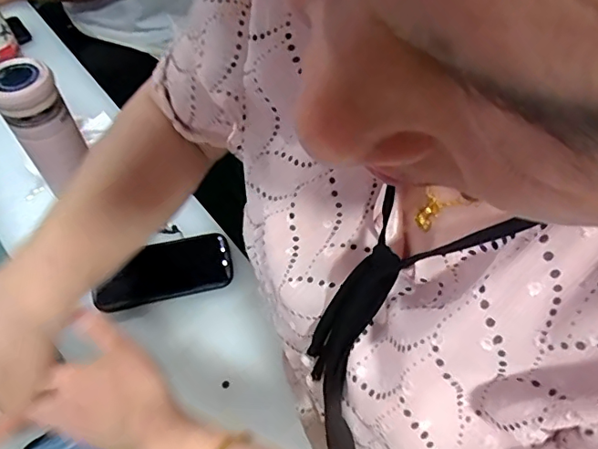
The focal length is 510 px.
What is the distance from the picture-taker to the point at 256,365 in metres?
0.593

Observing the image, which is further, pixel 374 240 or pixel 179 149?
pixel 179 149

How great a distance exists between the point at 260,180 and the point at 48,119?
1.280 ft

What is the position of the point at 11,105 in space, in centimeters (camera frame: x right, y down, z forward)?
(-29.6, -12.3, 54.5)

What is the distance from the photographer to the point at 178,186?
0.404 m

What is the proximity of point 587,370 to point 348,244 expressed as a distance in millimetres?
137

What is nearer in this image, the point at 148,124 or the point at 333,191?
the point at 333,191

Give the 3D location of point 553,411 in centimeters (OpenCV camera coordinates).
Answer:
(8.9, 6.5, 17.4)

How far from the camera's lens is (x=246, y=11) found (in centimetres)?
29.5

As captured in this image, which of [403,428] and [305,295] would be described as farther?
[305,295]

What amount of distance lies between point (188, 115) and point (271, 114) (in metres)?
0.105

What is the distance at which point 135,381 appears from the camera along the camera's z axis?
36.7 cm

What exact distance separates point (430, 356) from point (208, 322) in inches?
17.44

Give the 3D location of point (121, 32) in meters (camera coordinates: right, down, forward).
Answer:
(-0.377, -0.409, 1.115)

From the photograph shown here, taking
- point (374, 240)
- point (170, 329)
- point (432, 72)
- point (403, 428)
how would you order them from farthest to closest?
point (170, 329)
point (374, 240)
point (403, 428)
point (432, 72)

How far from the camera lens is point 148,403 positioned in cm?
35.8

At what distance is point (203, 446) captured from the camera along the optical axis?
0.333 meters

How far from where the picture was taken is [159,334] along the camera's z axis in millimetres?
605

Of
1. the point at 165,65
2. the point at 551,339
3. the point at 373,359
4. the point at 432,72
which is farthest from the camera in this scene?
the point at 165,65

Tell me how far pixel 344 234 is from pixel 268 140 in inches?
2.76

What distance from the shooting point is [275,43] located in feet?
0.842

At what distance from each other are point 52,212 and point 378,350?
0.232 meters

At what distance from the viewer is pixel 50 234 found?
33.3cm
